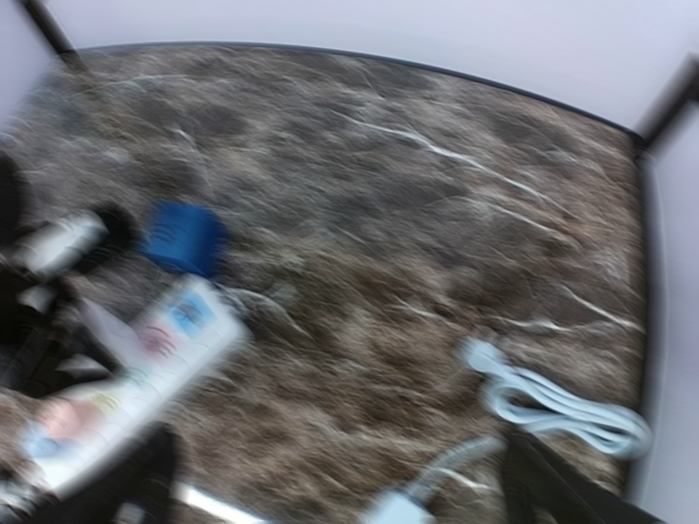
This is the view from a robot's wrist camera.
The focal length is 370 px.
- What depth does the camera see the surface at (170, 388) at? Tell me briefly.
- Approximately 30.8 cm.
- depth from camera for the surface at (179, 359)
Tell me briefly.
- Estimated at 31.7 cm.
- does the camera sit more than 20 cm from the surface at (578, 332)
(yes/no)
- Yes
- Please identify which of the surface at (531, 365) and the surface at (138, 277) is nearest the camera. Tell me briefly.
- The nearer one is the surface at (531, 365).
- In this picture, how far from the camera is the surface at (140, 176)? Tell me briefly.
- I'd estimate 44.1 cm.
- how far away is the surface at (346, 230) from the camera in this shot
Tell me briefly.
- I'd estimate 38.9 cm.
